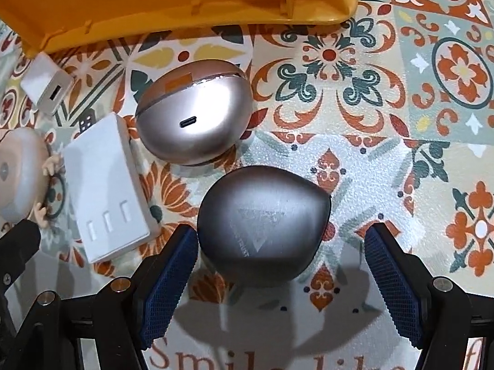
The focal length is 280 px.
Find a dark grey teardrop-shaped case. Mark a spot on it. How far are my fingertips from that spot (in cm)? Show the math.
Where the fingertips would meet: at (283, 233), depth ≈ 12.9 cm
Dark grey teardrop-shaped case: at (262, 219), depth ≈ 11.2 cm
Ahead = object depth - fingertip depth = 11.2 - 12.9 = -1.7 cm
Right of the fingertips ≈ -0.8 cm
Down from the fingertips ≈ -1.1 cm
Distance = √(ahead² + right² + down²) = √((-1.7)² + (-0.8)² + (-1.1)²) = 2.2 cm
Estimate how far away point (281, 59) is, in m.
0.16
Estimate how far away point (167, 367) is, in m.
0.12
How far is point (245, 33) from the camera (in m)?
0.17
